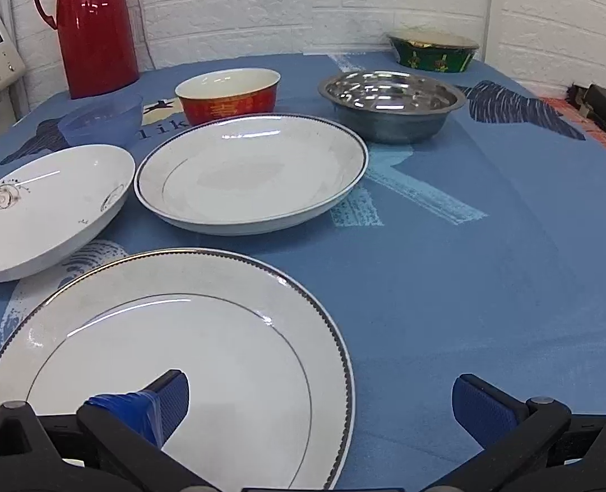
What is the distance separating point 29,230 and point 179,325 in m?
0.209

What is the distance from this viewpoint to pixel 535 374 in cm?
18.5

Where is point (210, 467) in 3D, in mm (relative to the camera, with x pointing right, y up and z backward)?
(-39, -90, -152)

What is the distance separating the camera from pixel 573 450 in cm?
7.0

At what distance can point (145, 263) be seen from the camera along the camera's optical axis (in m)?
0.224

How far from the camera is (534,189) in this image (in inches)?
12.85

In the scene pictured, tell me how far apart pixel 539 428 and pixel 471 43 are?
0.728 meters

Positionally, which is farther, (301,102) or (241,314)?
(301,102)

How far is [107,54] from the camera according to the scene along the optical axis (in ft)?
2.039

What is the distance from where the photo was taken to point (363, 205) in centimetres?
30.9

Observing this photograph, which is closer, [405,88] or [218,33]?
[405,88]

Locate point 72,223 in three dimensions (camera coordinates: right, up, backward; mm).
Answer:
(-190, 21, -307)

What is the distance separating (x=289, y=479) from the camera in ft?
0.468

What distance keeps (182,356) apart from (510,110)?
0.506 m

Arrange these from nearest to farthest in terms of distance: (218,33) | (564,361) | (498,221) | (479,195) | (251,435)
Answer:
(251,435), (564,361), (498,221), (479,195), (218,33)

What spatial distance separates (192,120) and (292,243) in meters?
0.205

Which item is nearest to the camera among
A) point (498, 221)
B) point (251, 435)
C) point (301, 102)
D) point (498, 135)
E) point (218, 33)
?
point (251, 435)

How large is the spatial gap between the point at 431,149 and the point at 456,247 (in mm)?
153

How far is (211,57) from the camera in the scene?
0.748m

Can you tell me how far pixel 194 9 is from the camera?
2.243 feet

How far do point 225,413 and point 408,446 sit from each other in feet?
0.270

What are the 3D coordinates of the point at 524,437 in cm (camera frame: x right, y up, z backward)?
(4.3, -3.7, -6.8)

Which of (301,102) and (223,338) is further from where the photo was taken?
(301,102)
